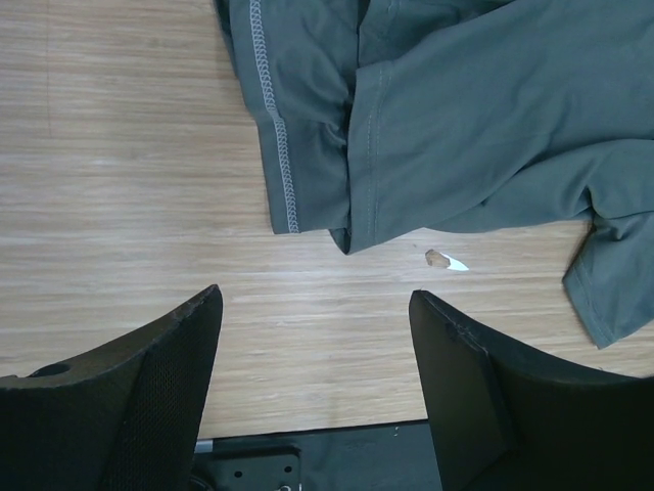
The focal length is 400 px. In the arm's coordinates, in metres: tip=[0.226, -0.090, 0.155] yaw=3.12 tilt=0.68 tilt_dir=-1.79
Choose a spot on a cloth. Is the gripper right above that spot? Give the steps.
Cloth: pixel (407, 115)
Spot straight below the gripper: (290, 233)
Error right in the picture ≈ 0.083 m
Error up in the picture ≈ 0.082 m
Picture right, in the arm's axes = (cos(yaw), sin(yaw)) = (cos(3.12), sin(3.12)) = (-1.000, 0.022)
Picture up, in the arm's axes = (-sin(yaw), cos(yaw)) = (-0.022, -1.000)
Move = error right × picture right + error up × picture up = 0.083 × (-1.000, 0.022) + 0.082 × (-0.022, -1.000) = (-0.085, -0.080) m
Target = tip + move = (0.226, -0.090) + (-0.085, -0.080) = (0.141, -0.170) m
Length of the move = √((-0.085)² + (-0.080)²) = 0.117 m
Lined up (within 0.02 m)? 0.117 ≥ 0.02, so no
